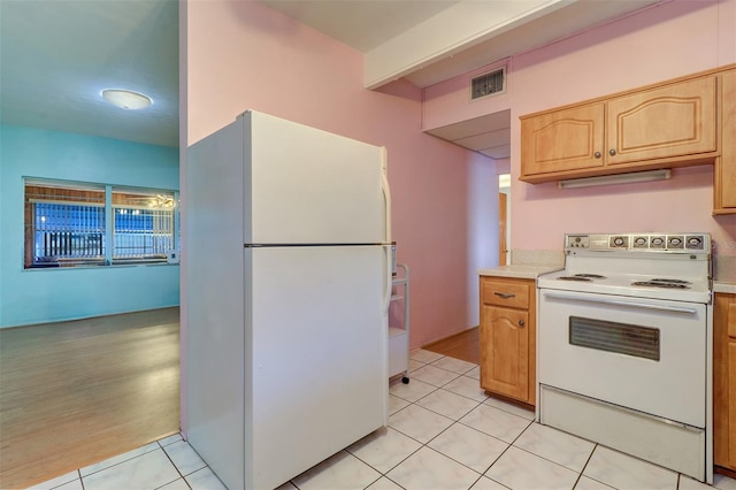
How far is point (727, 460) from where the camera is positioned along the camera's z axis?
1557 millimetres

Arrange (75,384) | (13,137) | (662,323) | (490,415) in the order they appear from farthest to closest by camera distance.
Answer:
(13,137), (75,384), (490,415), (662,323)

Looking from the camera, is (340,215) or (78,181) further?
(78,181)

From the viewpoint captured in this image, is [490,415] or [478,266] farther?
[478,266]

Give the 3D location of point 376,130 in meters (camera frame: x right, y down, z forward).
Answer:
(0.08, -1.06, 3.09)

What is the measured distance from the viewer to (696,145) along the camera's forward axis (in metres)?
1.85

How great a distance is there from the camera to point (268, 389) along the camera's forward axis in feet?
4.63

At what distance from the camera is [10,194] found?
14.5 ft

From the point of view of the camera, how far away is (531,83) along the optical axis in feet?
9.00

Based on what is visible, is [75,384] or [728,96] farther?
[75,384]

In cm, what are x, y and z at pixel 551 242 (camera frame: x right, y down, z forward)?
(147, -2, 265)

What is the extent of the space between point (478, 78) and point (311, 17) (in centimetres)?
157

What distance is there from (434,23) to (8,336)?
5746 mm

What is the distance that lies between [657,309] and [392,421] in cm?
158

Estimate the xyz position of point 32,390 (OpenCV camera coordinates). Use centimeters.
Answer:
(-258, 112, 255)

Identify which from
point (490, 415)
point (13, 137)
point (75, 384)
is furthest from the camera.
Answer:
point (13, 137)

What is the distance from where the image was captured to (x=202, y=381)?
174 centimetres

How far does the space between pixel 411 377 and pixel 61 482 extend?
7.11 ft

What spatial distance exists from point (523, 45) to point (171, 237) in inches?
237

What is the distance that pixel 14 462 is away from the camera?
1734 millimetres

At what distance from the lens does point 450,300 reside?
392 cm

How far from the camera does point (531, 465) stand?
1.68 metres

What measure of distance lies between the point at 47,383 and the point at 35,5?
9.17 feet
